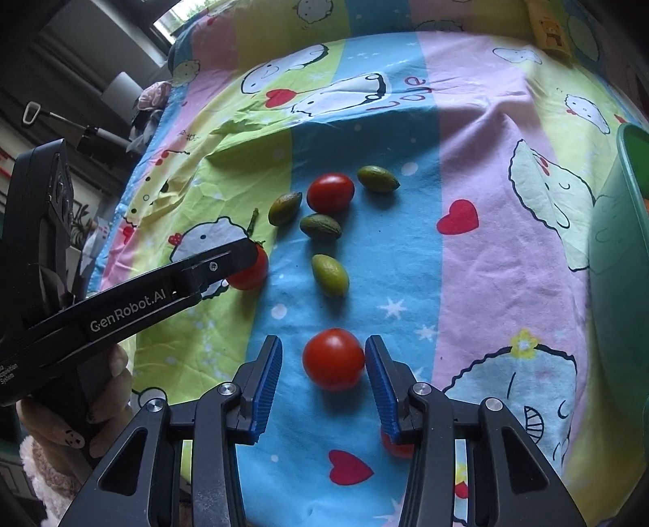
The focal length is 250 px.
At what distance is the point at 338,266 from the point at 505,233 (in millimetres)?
99

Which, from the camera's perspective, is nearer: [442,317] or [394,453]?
[394,453]

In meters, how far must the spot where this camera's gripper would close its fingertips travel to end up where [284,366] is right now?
0.036

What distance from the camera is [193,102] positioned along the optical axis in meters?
0.377

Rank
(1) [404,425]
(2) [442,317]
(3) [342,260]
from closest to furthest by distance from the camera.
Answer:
(1) [404,425] < (2) [442,317] < (3) [342,260]

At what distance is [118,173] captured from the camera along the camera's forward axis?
1.118 metres

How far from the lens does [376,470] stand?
0.103m

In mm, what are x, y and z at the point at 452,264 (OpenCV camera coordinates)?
(74, -7, 128)

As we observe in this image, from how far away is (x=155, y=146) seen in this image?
0.368 m

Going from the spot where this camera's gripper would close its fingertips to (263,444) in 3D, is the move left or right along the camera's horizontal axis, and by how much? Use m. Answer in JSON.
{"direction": "left", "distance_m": 0.039}

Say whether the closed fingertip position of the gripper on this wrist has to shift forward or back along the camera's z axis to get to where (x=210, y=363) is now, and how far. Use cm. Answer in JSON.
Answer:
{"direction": "forward", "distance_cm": 3.9}

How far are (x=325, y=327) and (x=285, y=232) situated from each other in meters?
0.080

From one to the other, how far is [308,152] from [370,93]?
101 millimetres

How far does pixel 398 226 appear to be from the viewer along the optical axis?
15.2 centimetres

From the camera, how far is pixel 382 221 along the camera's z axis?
0.159m

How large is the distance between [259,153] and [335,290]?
0.481 feet

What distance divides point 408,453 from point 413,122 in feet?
0.675

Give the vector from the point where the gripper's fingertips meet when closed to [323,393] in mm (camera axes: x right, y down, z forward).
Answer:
(-1, 30, 3)

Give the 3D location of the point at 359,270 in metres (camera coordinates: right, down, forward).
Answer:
(0.023, -0.004, 0.153)

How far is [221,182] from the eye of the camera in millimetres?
215

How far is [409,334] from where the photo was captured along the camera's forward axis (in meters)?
0.128

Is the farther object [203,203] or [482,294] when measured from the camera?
[203,203]

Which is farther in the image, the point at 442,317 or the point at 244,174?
the point at 244,174

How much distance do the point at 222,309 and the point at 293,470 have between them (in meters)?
0.127

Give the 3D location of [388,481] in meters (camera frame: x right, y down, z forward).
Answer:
(0.035, 0.109, 0.098)

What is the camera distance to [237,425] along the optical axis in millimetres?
64

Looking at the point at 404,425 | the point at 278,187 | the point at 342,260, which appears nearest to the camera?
the point at 404,425
